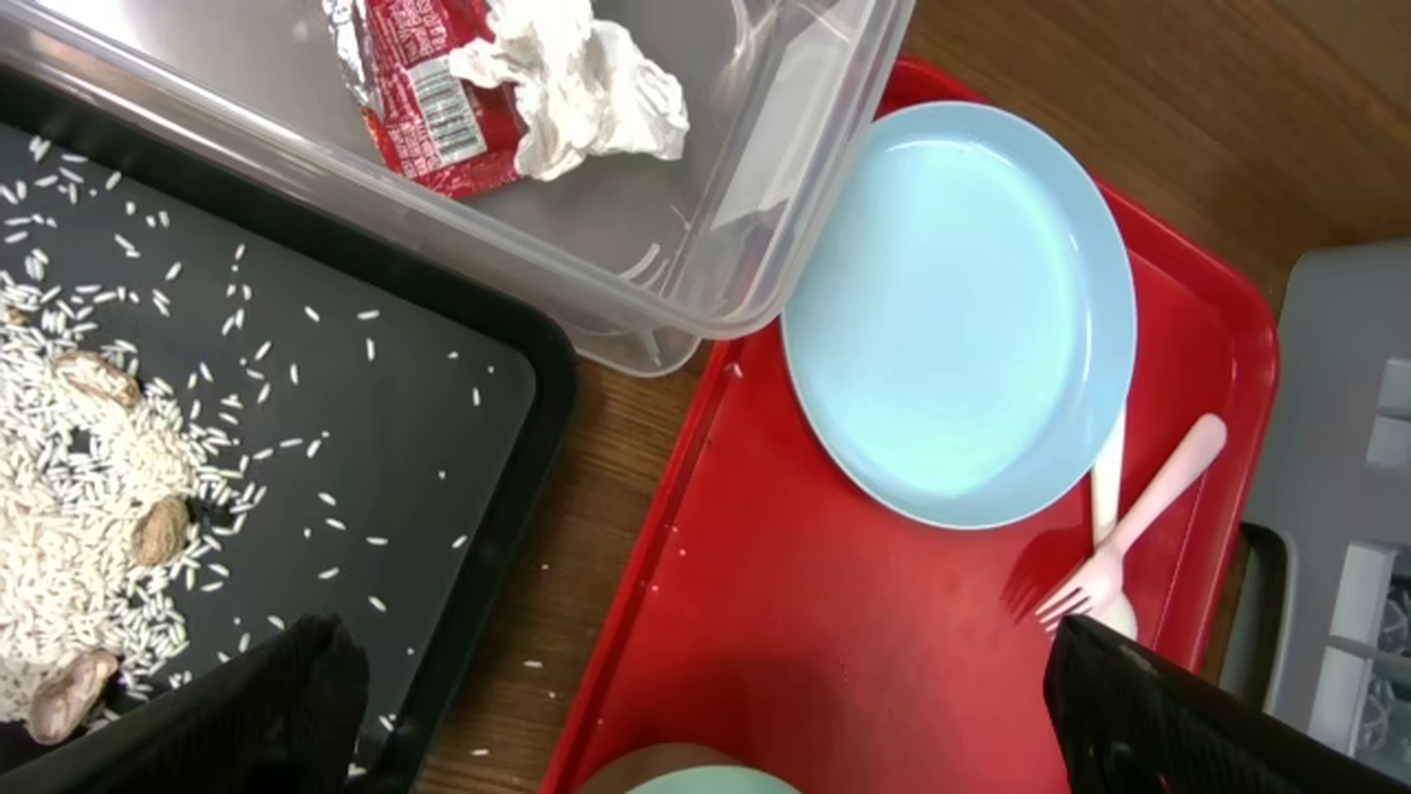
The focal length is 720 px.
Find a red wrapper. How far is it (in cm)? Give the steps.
Location: (444, 131)
Endpoints: (382, 98), (512, 98)
Size in pixels = 512 - 382 = 130 px
Actual size ~ 4.2 cm
Depth = focal length * actual size / size in pixels = 720 * 4.2 / 130 = 23.3 cm
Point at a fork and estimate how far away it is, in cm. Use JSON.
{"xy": [1085, 594], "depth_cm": 32.8}
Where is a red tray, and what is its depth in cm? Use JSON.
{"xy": [825, 642], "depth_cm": 30.7}
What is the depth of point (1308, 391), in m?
0.378
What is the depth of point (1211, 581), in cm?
36.6
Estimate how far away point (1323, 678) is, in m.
0.335
